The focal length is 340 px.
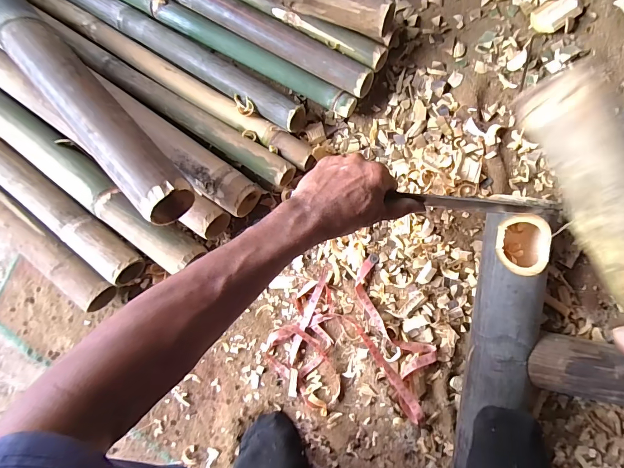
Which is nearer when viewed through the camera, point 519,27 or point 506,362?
point 506,362

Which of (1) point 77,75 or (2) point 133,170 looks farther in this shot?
(1) point 77,75

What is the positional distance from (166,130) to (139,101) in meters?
0.07

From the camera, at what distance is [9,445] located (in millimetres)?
221

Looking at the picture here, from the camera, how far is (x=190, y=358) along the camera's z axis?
0.31 m

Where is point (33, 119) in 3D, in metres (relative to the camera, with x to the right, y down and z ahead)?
(-0.429, -0.181, 0.569)

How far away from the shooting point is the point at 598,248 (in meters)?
0.26

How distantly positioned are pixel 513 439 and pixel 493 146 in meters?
0.35

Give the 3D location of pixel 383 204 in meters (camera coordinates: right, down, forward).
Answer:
(0.081, -0.033, 0.372)

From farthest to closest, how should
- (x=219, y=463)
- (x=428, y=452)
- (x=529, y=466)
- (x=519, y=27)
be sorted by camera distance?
1. (x=219, y=463)
2. (x=428, y=452)
3. (x=519, y=27)
4. (x=529, y=466)

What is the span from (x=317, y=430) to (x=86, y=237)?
0.44 m

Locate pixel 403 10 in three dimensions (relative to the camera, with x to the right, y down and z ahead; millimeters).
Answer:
(133, -324, 461)

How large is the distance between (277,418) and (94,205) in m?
0.41

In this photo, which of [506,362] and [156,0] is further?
[156,0]

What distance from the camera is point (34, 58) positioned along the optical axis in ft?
1.54

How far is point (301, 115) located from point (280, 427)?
449mm

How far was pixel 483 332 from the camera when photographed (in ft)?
1.32

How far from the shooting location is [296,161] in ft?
1.57

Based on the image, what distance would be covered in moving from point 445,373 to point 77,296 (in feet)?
1.77

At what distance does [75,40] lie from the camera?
54.6 cm

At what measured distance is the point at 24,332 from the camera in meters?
0.64

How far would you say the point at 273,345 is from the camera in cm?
53.0

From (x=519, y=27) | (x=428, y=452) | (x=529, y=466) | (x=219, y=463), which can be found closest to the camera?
(x=529, y=466)
